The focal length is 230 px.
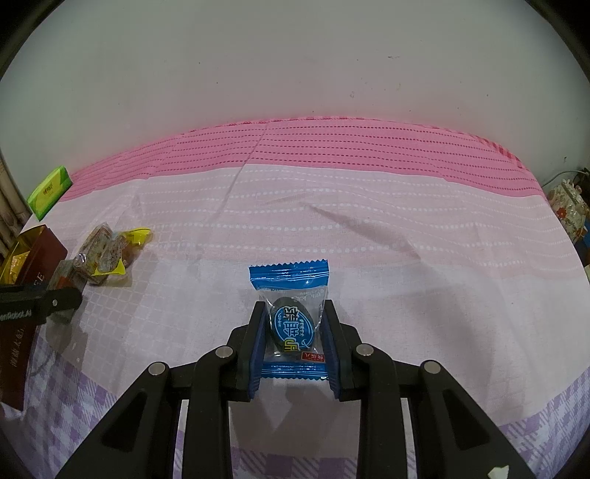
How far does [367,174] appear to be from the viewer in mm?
213

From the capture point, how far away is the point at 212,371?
6.4 centimetres

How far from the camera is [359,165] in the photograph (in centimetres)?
22.5

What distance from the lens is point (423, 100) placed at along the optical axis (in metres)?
0.257

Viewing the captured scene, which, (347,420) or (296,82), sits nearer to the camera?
(347,420)

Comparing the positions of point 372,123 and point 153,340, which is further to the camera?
point 372,123

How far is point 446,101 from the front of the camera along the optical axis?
245 mm

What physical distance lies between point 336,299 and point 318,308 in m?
0.025

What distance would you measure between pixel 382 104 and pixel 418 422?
378 mm

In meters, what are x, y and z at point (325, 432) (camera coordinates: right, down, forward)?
(0.016, 0.088, 0.084)

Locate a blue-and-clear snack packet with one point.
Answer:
[291, 321]

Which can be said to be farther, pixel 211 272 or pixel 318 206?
pixel 318 206

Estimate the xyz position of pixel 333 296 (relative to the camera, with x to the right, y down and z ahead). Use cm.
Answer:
(2.5, 2.7, 13.3)

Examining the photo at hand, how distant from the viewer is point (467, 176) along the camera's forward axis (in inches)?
8.36

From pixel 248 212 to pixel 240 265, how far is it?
0.178ft

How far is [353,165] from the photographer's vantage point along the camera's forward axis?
225 millimetres

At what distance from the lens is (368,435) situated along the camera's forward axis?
0.040 meters

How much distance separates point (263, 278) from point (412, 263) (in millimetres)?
101
